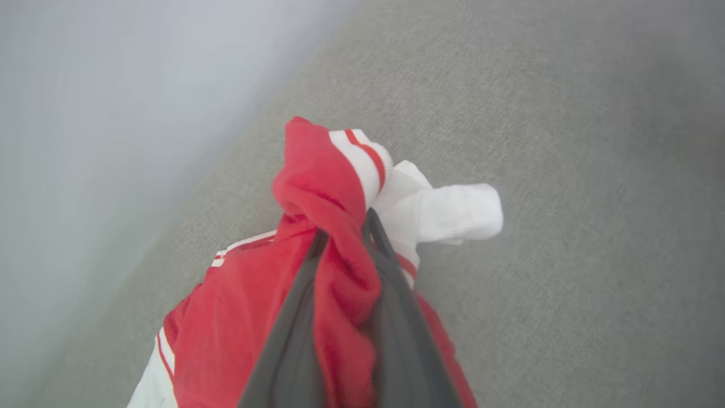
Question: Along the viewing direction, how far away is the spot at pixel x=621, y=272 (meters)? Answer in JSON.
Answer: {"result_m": 0.199}

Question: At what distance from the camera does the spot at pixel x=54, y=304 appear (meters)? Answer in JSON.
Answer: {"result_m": 0.374}

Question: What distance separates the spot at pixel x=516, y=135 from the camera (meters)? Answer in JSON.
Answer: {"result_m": 0.244}

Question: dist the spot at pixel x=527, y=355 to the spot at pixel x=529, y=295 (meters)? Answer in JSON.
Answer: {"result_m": 0.041}

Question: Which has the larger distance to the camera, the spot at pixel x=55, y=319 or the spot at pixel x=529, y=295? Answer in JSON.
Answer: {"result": "spot at pixel x=55, y=319"}

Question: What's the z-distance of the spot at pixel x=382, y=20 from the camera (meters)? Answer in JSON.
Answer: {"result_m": 0.332}

